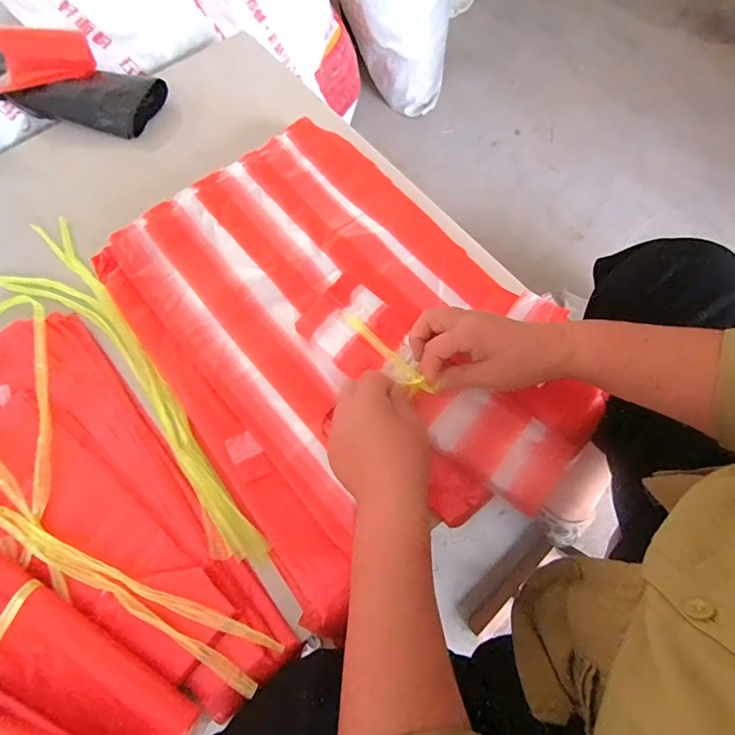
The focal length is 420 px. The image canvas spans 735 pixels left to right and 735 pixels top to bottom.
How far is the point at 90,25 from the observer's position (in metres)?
0.651

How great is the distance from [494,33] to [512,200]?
2.047 ft

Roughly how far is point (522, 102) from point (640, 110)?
327mm

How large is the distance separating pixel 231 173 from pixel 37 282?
0.280 m

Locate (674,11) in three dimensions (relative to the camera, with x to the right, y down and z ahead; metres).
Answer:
(0.950, -1.099, 1.294)

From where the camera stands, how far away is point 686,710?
0.702ft

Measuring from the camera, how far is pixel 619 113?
3.908 ft

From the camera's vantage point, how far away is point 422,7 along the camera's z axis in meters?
1.025

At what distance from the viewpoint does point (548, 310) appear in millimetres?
462

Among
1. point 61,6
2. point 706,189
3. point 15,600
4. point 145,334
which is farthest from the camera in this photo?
point 706,189

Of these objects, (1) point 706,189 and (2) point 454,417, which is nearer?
(2) point 454,417

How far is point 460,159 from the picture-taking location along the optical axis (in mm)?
1174

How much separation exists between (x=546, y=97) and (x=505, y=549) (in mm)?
1237

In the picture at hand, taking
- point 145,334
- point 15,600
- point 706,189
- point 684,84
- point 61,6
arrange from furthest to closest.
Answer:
point 684,84 → point 706,189 → point 61,6 → point 145,334 → point 15,600

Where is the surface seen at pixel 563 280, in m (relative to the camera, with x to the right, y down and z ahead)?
(0.471, -0.208, 1.005)

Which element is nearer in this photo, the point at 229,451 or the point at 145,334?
the point at 229,451

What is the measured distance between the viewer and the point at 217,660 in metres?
0.368

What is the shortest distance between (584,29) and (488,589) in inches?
64.54

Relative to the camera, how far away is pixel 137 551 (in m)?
0.401

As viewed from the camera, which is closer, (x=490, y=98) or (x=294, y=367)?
(x=294, y=367)

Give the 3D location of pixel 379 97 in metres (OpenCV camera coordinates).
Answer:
(0.033, -0.762, 1.182)

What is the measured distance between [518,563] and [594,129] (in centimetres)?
116.8

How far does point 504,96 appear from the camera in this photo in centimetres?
121.2
